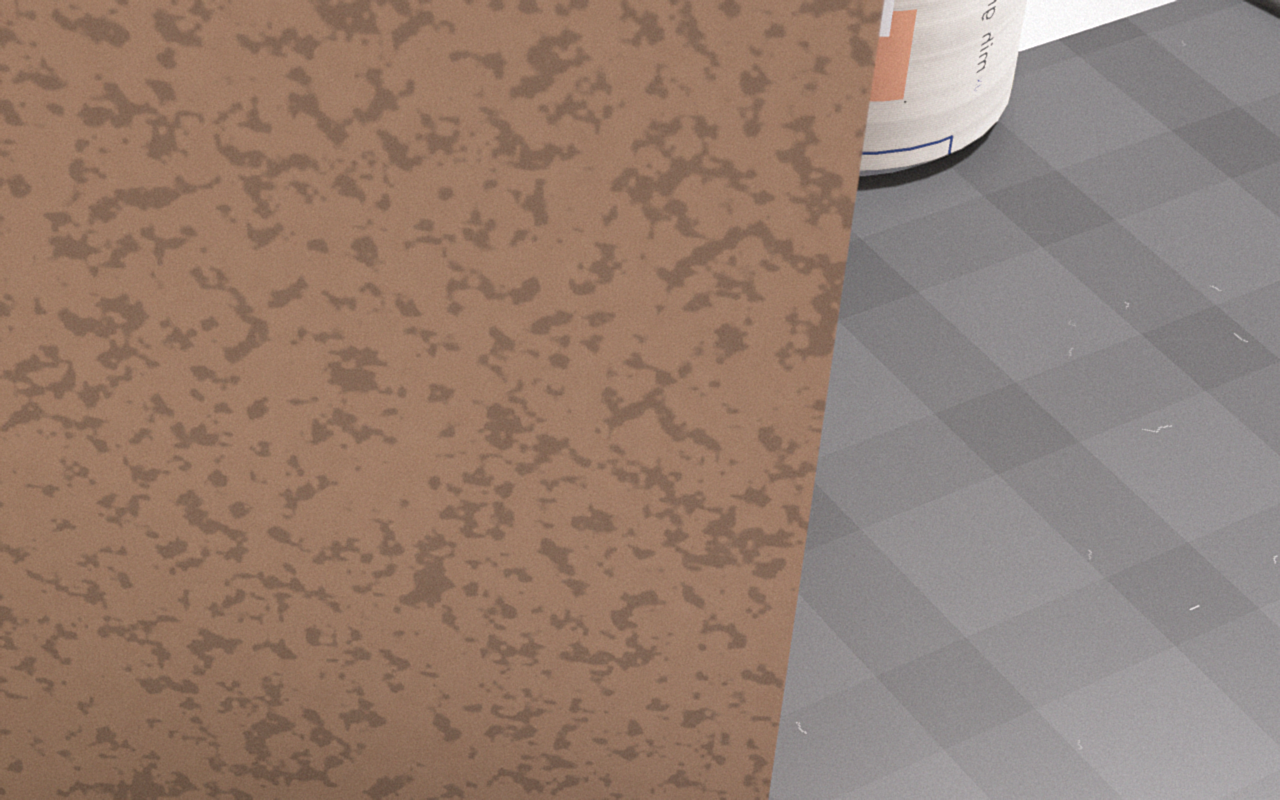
Input: If I'm looking through this camera, how far away is the spot at pixel (407, 355)?
Options: 40 centimetres | 22 centimetres
Output: 40 centimetres
Input: Is the spot at pixel (883, 722) more remote from the camera than the spot at pixel (750, 554)?
Options: Yes | No
Output: Yes
Input: What's the z-distance of the spot at pixel (684, 791) from the camera?
Options: 10 centimetres | 21 centimetres | 45 centimetres
Output: 45 centimetres
